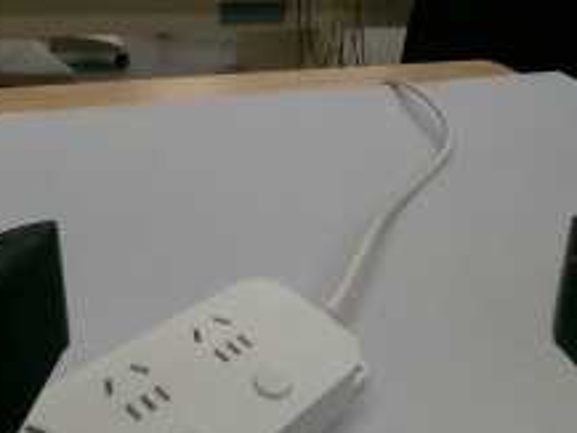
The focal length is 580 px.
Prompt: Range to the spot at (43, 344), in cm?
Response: 8.7 centimetres

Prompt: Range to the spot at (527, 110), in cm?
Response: 60.4 centimetres

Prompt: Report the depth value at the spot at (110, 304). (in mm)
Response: 280 millimetres

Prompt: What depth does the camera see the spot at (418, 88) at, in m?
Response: 0.548 metres

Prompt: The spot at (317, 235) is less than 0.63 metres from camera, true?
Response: yes

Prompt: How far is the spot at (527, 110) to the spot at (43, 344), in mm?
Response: 602 millimetres

